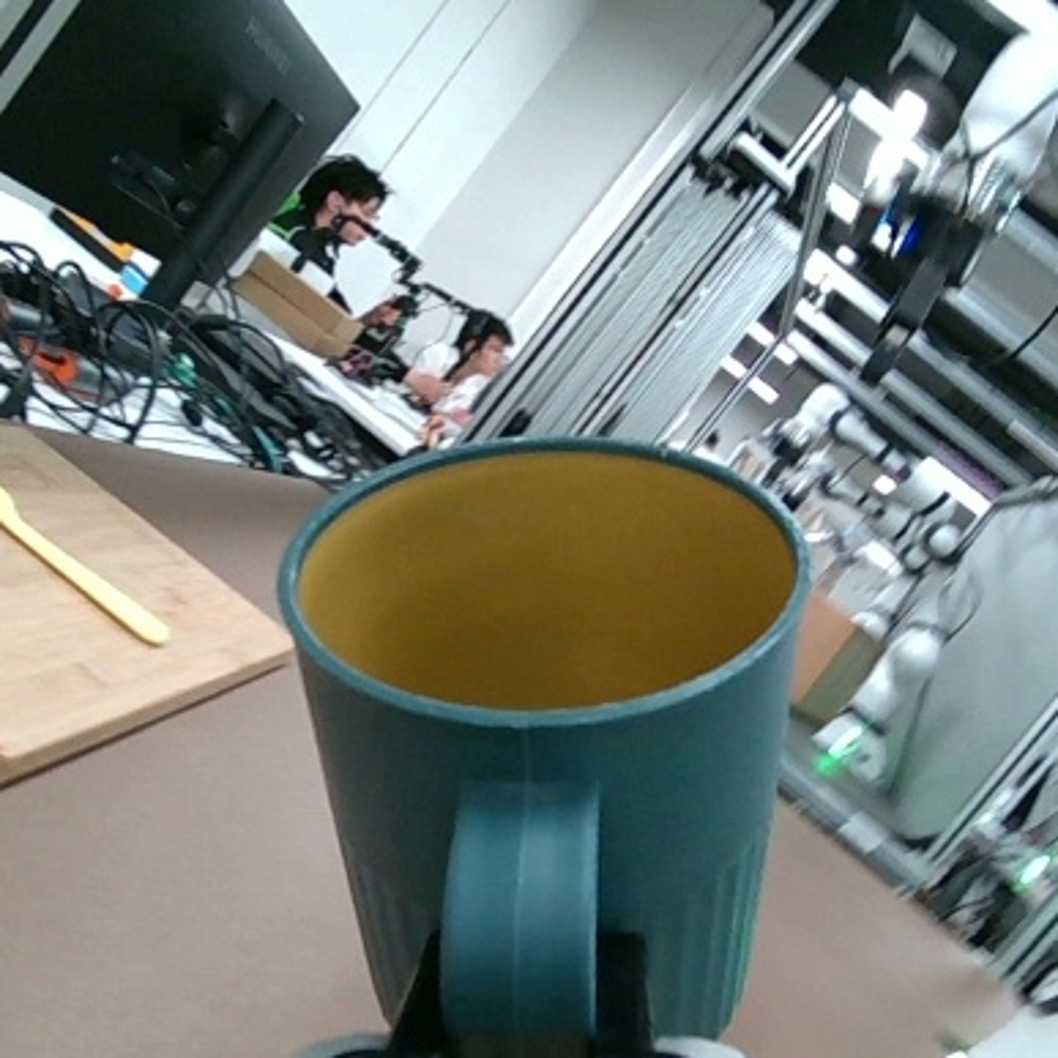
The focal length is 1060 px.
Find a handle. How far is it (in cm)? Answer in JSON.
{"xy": [520, 878], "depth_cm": 11.8}
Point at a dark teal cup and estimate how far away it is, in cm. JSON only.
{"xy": [545, 632], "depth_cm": 19.2}
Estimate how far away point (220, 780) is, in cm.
51.9
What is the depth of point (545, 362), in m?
2.099
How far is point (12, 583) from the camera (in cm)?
50.5
